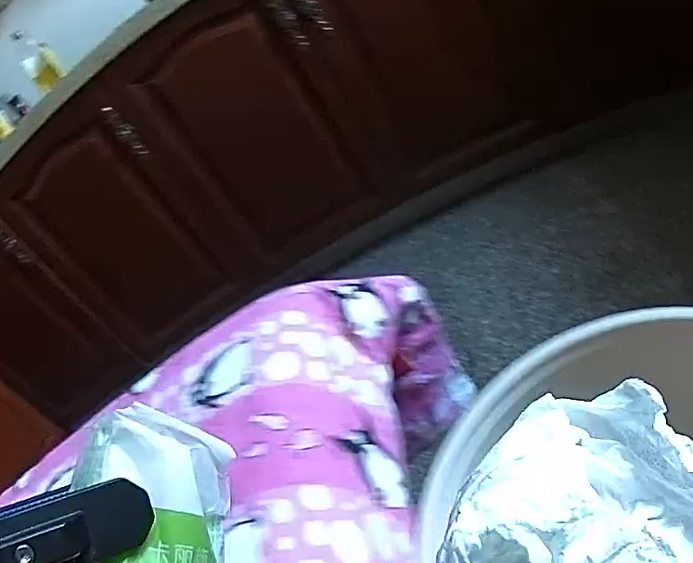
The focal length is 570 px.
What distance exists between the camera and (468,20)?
1.12m

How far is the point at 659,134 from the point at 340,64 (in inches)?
29.30

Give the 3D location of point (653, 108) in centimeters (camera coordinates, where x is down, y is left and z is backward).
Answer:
(-47.4, -70.4, -123.7)

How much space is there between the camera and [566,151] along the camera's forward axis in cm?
130.6

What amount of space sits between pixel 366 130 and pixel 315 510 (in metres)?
1.09

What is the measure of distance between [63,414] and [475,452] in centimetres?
156.2

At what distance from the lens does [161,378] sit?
0.41 metres

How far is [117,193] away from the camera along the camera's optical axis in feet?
4.07

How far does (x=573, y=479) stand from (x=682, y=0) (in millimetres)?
1389

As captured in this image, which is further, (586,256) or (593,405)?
(586,256)

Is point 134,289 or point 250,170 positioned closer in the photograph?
point 250,170

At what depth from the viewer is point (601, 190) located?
45.71 inches

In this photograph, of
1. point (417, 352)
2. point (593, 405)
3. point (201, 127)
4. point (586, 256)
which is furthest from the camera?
point (201, 127)

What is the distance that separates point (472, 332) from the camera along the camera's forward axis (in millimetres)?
1050

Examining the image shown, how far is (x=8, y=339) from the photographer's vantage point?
1.39 meters

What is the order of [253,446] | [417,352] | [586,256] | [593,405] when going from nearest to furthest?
1. [593,405]
2. [253,446]
3. [417,352]
4. [586,256]

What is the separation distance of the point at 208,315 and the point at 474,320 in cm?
71.4

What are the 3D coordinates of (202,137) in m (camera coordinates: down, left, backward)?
(-0.324, 0.321, -1.206)

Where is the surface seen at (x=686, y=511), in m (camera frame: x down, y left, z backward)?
(0.048, -0.073, -0.101)

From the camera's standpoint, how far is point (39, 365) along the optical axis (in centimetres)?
144.5

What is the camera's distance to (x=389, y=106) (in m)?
1.22

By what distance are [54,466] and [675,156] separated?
1.27m

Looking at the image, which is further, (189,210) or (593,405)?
(189,210)
